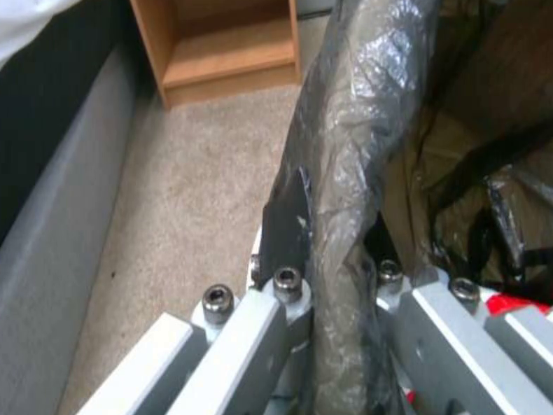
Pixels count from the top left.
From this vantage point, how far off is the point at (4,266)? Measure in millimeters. 467 mm
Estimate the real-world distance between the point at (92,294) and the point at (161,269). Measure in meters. 0.139 m
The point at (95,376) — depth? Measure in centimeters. 57.1 cm
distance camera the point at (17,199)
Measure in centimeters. 49.9 cm
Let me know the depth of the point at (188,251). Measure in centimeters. 67.4 cm
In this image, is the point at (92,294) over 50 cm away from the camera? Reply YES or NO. YES
